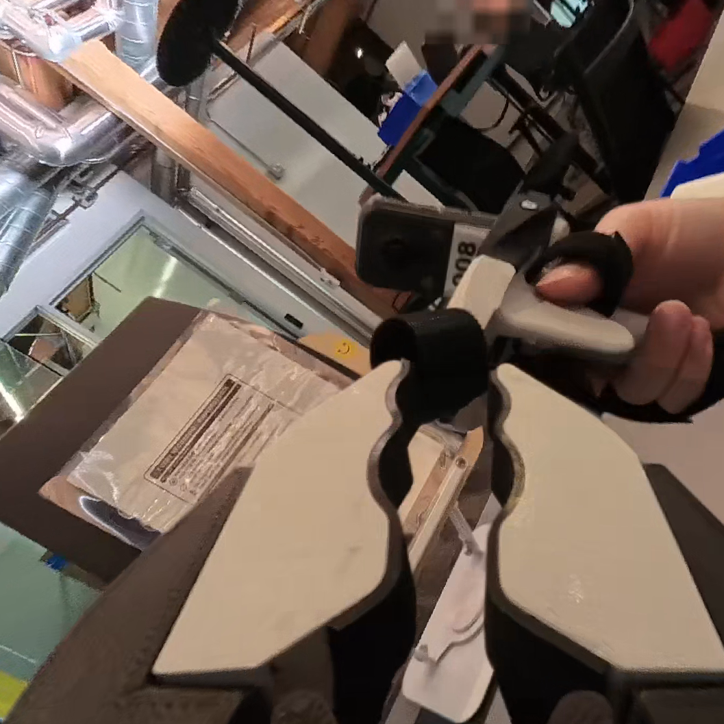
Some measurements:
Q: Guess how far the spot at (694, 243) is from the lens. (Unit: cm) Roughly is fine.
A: 21cm from the camera.
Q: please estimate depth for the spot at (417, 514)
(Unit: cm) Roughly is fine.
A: Close to 53cm.
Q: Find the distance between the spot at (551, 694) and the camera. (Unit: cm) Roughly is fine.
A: The depth is 6cm.
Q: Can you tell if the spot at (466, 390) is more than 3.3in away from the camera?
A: yes
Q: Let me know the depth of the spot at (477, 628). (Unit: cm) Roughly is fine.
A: Approximately 56cm.
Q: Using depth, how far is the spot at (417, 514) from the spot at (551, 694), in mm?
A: Close to 480mm.
